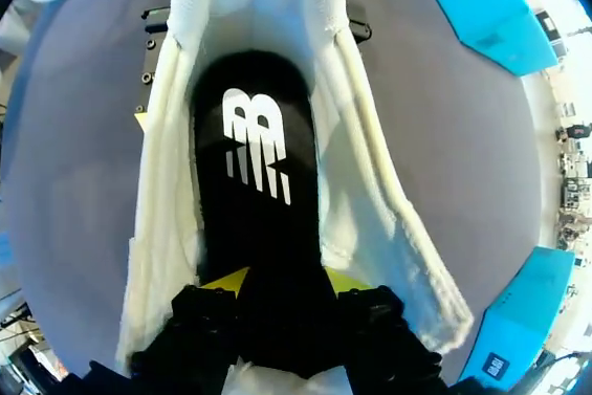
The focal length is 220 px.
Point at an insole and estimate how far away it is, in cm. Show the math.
Location: (254, 119)
Endpoints: (204, 223), (317, 209)
Size in the image = √((317 - 204)² + (223 - 209)²) = 114 px
Actual size ≈ 5.6 cm
Depth = focal length · actual size / size in the image = 220 · 5.6 / 114 = 10.8 cm
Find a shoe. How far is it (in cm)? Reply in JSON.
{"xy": [267, 177], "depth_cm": 10.4}
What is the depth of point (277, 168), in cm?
10.4
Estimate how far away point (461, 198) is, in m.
0.179
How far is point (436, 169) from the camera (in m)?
0.171
